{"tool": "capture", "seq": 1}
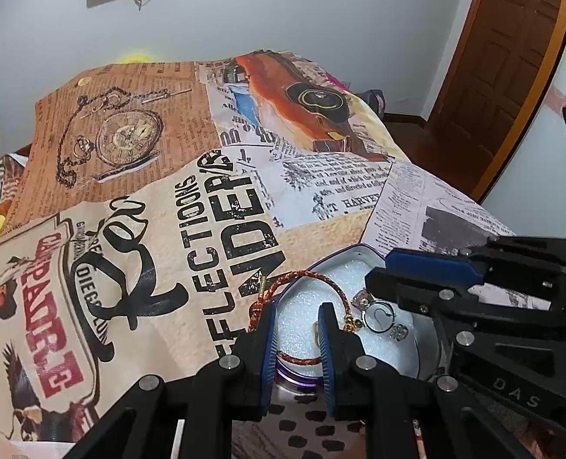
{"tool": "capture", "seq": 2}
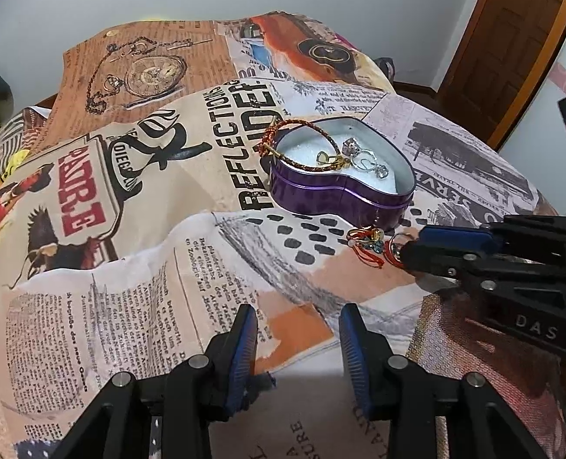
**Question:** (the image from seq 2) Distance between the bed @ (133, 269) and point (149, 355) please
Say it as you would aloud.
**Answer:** six centimetres

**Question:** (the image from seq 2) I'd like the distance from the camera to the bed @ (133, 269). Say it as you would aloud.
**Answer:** fifteen centimetres

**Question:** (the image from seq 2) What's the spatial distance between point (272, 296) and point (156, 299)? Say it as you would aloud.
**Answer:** six centimetres

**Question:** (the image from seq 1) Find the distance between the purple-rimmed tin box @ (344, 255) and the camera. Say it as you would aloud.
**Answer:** seventeen centimetres

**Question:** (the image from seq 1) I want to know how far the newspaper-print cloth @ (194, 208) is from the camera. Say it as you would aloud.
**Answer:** twenty-one centimetres

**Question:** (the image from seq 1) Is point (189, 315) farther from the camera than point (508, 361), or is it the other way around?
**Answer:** point (189, 315)

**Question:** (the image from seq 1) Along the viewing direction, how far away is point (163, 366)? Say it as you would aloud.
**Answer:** thirteen centimetres

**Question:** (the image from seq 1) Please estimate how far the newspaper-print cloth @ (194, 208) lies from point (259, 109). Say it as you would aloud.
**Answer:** thirty-eight centimetres

